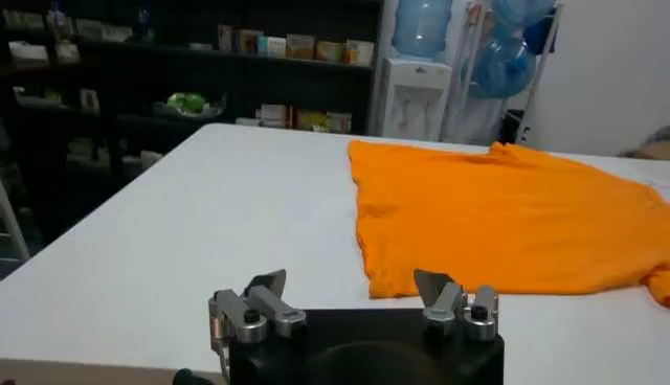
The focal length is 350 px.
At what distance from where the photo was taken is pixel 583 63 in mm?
1929

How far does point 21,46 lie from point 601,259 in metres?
2.051

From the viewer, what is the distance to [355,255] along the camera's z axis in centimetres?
37.8

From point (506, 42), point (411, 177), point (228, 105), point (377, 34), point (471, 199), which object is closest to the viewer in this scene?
point (471, 199)

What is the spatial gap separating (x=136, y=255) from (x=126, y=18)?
6.726 ft

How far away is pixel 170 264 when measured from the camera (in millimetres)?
340

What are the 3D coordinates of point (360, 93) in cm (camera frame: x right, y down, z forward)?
(13.1, -59.4, 200.4)

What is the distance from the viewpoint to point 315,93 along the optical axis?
201.1 cm

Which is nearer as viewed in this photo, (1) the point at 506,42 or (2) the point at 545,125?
(1) the point at 506,42

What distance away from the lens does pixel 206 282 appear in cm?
32.2

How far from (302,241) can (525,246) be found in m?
0.272

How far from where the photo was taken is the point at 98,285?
0.306 m

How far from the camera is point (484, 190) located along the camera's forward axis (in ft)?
1.828

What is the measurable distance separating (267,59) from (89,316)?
1652mm

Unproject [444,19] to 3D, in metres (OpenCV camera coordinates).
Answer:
(0.501, -0.831, 1.611)

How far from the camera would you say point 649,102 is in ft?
6.612

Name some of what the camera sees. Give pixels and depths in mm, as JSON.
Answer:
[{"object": "shirt", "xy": [393, 274], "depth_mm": 349}]

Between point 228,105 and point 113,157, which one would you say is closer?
point 113,157
